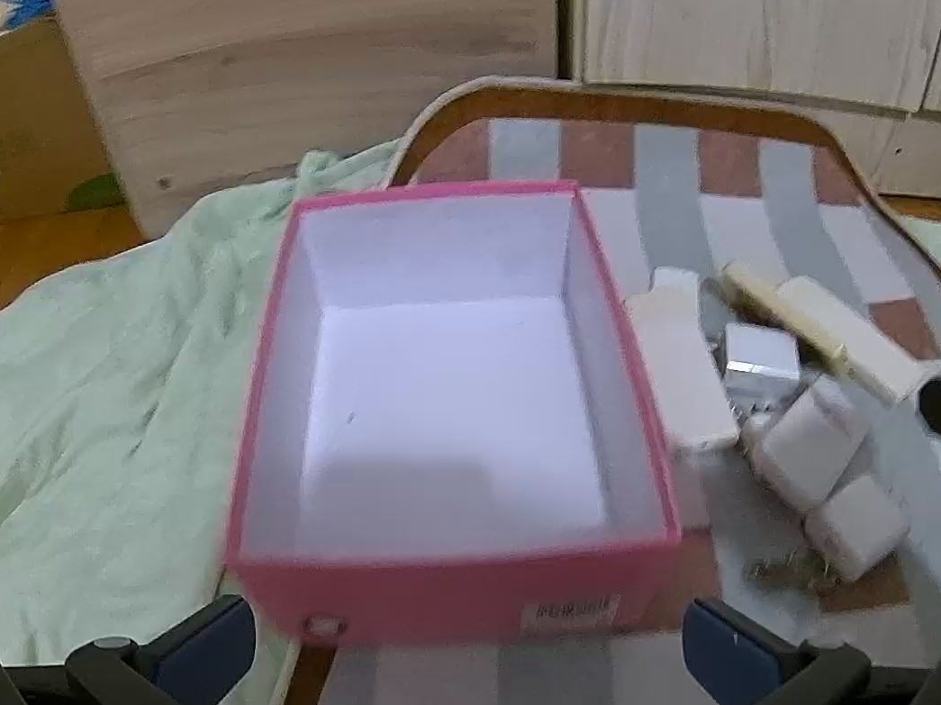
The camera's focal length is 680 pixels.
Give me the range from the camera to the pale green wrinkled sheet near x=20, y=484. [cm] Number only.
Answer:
43.7
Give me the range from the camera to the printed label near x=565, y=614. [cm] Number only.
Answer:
33.1
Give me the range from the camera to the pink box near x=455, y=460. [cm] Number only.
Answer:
43.7
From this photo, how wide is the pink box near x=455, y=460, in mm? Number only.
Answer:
211
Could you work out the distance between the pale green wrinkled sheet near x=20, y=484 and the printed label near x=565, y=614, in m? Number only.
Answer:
0.409
